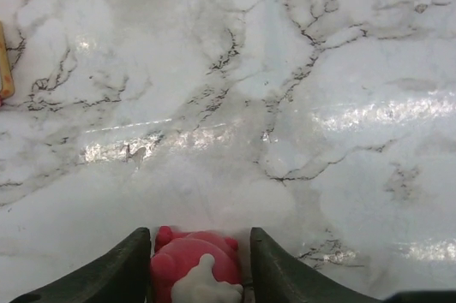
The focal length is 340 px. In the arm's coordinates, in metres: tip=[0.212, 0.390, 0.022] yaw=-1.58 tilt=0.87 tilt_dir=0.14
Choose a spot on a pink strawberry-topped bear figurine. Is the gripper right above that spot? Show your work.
Pink strawberry-topped bear figurine: at (195, 294)
Where the gripper would land: (200, 238)
Gap right in the picture ~ 0.005 m
Gap up in the picture ~ -0.015 m
Picture right, in the arm's axes = (cos(yaw), sin(yaw)) = (cos(-1.58), sin(-1.58)) = (-0.009, -1.000)
Picture up, in the arm's axes = (-sin(yaw), cos(yaw)) = (1.000, -0.009)
Move = gap right * picture right + gap up * picture up = 0.005 * (-0.009, -1.000) + (-0.015) * (1.000, -0.009) = (-0.015, -0.005) m
New position = tip + move = (0.212, 0.390) + (-0.015, -0.005) = (0.197, 0.385) m
Distance to move = sqrt((-0.015)**2 + (-0.005)**2) = 0.016 m
Lined up (within 0.02 m)? 0.016 < 0.02, so yes
